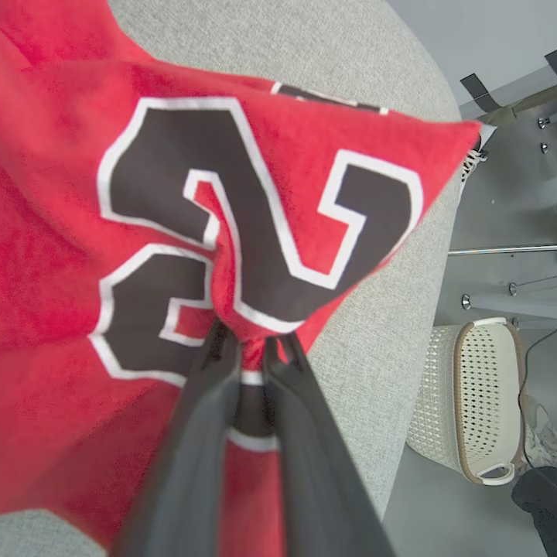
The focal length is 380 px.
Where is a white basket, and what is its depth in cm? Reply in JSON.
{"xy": [456, 412], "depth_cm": 63.4}
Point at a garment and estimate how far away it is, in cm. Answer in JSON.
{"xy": [29, 192], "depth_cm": 9.2}
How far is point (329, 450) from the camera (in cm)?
6.1
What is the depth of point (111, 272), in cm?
9.7
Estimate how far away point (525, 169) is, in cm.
128.7
